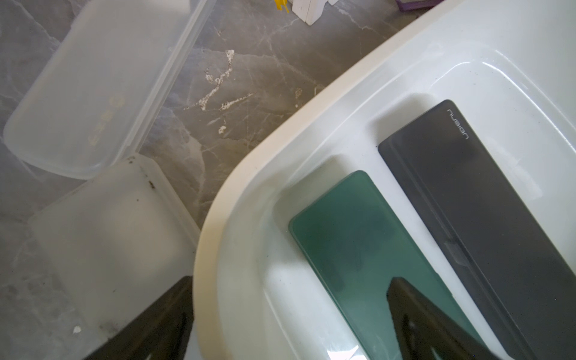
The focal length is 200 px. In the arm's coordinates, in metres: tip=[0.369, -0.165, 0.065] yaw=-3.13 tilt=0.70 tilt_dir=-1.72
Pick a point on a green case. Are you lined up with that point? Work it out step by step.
Green case: at (358, 237)
Where the gripper would land if lowered straight down: (279, 263)
Gap right in the picture ≈ 0.054 m
Gap up in the picture ≈ 0.018 m
Picture right, in the arm's axes = (cos(yaw), sin(yaw)) = (cos(-3.13), sin(-3.13)) = (-1.000, -0.012)
Picture up, in the arm's axes = (-sin(yaw), cos(yaw)) = (0.012, -1.000)
Move = gap right · picture right + gap up · picture up = 0.054 · (-1.000, -0.012) + 0.018 · (0.012, -1.000) = (-0.054, -0.019) m
Goal = tip + move = (0.369, -0.165) + (-0.054, -0.019) = (0.315, -0.184) m
Distance to move = √((-0.054)² + (-0.019)²) = 0.057 m
Lined up (within 0.02 m)? 0.057 ≥ 0.02, so no
